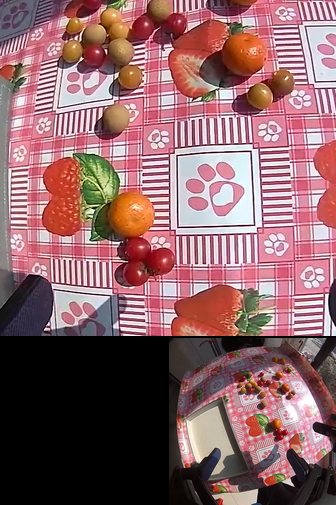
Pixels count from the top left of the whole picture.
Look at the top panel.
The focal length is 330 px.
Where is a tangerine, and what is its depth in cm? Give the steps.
Position in the image: (131, 213)
Edges: (114, 198), (147, 231)
Size in the image = √((147 - 114)² + (231 - 198)²) = 47 px
Physical size ≈ 3.7 cm
Depth = focal length × physical size / size in the image = 330 × 3.7 / 47 = 26.0 cm
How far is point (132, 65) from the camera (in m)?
0.29
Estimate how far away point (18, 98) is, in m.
0.34
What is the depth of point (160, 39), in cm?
30.8
